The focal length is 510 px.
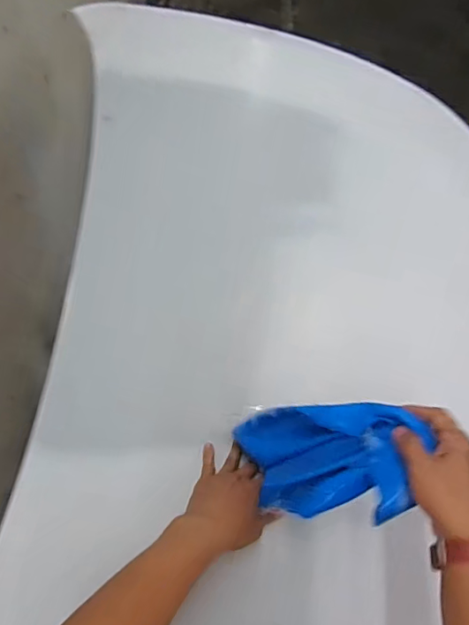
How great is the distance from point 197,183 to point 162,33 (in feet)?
1.020

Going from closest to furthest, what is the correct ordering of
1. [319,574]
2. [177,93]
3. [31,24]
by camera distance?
1. [319,574]
2. [177,93]
3. [31,24]

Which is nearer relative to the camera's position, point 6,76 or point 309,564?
point 309,564

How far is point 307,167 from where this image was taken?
45.31 inches

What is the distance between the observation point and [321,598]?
1.919 feet

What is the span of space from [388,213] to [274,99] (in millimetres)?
360

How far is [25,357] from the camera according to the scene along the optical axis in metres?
1.343

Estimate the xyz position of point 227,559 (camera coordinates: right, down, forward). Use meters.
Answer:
(-0.009, 0.319, 0.608)

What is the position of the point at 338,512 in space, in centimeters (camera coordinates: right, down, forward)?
(13.9, 26.4, 62.3)

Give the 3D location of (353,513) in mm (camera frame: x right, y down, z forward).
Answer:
(158, 263, 618)

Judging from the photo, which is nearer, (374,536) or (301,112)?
(374,536)

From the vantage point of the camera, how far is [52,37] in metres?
1.711

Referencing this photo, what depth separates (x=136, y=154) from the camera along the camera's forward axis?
103.9 cm

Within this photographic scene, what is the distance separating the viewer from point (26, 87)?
1588 millimetres

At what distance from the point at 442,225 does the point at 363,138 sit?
10.55 inches

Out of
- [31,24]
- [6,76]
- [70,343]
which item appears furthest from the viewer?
[31,24]

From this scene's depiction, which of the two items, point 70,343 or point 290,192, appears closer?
point 70,343

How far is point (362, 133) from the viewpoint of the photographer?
1.170 meters

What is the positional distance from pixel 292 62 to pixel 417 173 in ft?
1.168

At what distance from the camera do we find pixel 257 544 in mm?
613

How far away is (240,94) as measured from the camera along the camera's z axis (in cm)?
121.5

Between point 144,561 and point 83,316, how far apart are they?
1.393 feet
